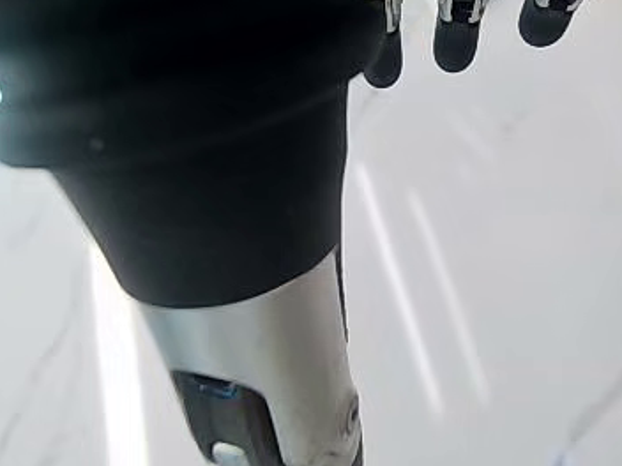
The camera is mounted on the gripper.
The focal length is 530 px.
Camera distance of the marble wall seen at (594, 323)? Somewhere near 48.9cm.
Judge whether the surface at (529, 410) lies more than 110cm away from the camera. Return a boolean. false
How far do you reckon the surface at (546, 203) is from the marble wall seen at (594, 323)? ~12.8cm
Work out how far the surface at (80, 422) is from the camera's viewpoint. Depth: 74.2cm.
